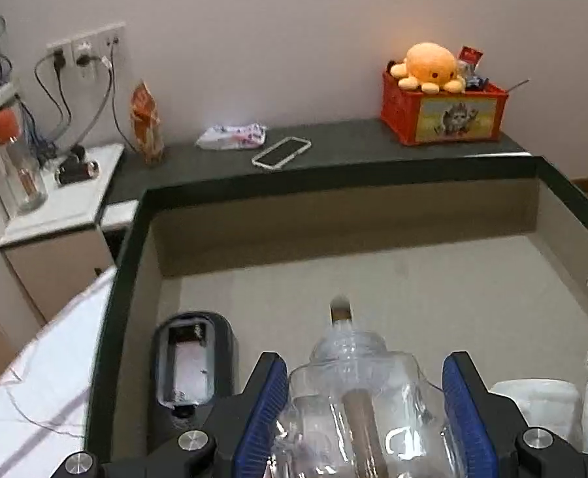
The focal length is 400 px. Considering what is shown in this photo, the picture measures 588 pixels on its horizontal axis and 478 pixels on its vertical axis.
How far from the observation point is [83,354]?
0.698ft

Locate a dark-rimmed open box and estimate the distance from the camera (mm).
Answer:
[122, 287], 185 mm

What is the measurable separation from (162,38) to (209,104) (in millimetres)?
247

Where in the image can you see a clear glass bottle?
(365, 437)

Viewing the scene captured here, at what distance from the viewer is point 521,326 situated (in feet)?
0.662

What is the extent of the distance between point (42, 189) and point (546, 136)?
5.756 ft

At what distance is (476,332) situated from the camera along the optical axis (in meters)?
0.203

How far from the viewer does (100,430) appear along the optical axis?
0.129 m

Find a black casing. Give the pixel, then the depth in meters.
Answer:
(195, 364), 0.187 meters

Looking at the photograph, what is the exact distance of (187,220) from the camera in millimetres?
246

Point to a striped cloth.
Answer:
(24, 416)

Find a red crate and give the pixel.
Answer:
(442, 109)

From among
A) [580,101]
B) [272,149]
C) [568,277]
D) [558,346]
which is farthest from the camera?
[580,101]

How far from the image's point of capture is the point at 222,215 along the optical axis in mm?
248

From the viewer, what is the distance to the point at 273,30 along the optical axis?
1.006 m

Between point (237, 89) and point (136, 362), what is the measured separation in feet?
3.421

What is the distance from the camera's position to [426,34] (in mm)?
1068

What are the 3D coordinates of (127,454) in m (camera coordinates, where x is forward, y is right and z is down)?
(0.141, -0.073, 0.087)

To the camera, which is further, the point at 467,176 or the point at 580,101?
the point at 580,101

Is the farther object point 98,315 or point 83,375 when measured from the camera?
point 98,315

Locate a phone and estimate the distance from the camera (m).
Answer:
[279,153], 1.039 m

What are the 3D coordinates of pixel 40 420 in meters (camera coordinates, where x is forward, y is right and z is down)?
(0.176, -0.147, 0.097)

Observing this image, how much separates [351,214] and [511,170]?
0.397ft
